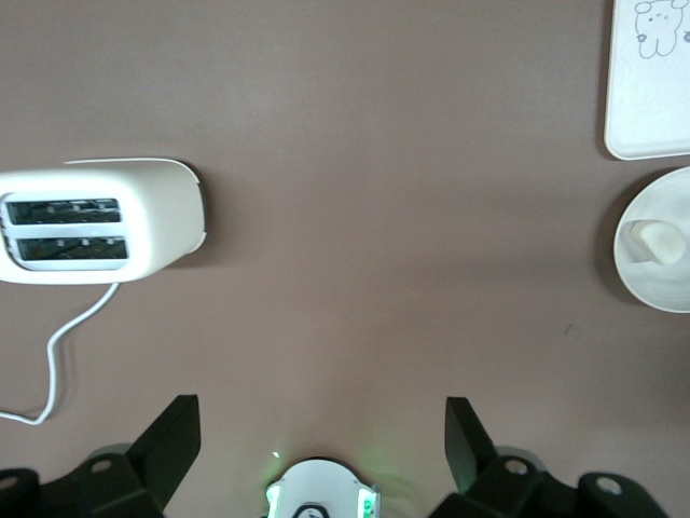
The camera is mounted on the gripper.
pixel column 594, row 282 distance from viewpoint	603 millimetres.
pixel column 538, row 452 distance from viewpoint	691 millimetres.
distant one of pixel column 595, row 471, pixel column 257, row 127	Pixel column 595, row 471.
pixel column 562, row 116 distance from viewpoint	540 millimetres.
